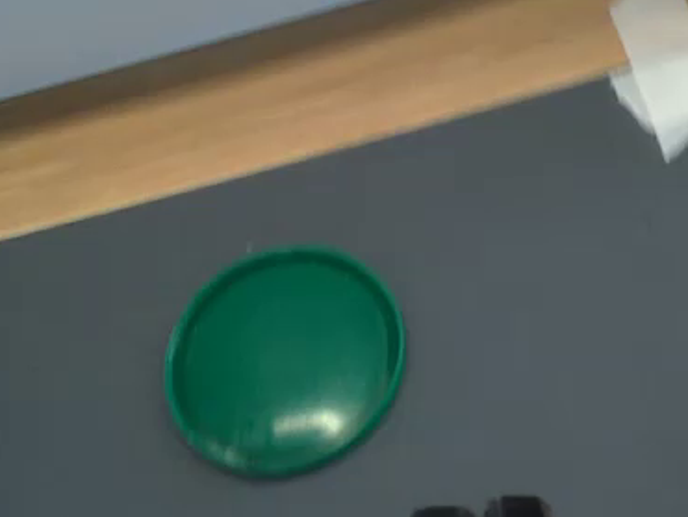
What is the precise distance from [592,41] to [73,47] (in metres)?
0.219

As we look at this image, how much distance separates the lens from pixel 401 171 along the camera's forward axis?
447mm

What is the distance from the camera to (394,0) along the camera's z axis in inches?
19.54

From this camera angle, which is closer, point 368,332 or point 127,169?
point 368,332

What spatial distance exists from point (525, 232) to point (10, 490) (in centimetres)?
20.9

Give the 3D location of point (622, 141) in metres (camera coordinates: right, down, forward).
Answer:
(0.107, -0.045, 0.429)

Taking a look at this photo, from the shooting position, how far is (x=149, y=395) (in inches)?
16.63

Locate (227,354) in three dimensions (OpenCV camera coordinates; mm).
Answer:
(-43, 36, 421)

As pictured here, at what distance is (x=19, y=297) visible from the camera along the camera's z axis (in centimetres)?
46.1

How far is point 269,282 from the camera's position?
43.3cm

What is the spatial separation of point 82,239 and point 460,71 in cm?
17.0

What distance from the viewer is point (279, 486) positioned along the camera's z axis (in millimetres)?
391

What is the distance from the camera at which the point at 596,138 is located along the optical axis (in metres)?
0.433

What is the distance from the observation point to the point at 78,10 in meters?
0.476

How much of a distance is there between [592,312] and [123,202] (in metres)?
0.201

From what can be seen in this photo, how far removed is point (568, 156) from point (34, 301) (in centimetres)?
21.8

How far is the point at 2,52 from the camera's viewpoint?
1.605ft

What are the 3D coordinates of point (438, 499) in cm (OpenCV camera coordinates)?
(3.2, 8.1, 37.4)

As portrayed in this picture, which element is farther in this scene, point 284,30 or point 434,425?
point 284,30

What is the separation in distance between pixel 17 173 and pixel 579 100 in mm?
241

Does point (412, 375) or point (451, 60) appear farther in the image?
point (451, 60)
